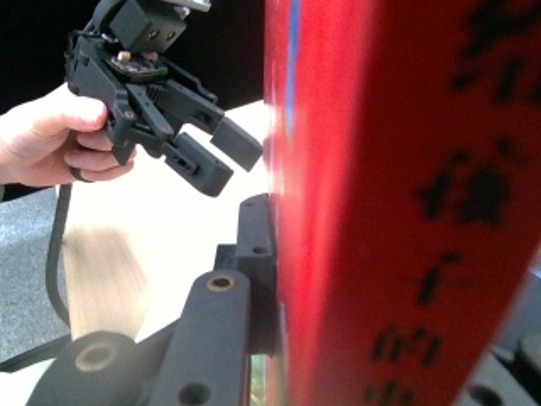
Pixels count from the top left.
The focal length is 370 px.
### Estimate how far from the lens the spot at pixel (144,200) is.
399 mm

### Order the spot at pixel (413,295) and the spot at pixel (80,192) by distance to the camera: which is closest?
the spot at pixel (413,295)

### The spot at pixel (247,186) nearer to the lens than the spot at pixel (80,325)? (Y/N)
N

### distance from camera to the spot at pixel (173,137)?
221 mm

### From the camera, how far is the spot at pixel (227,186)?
405 mm

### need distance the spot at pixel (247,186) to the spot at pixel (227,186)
23 mm

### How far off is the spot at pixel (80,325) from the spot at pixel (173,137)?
170 mm

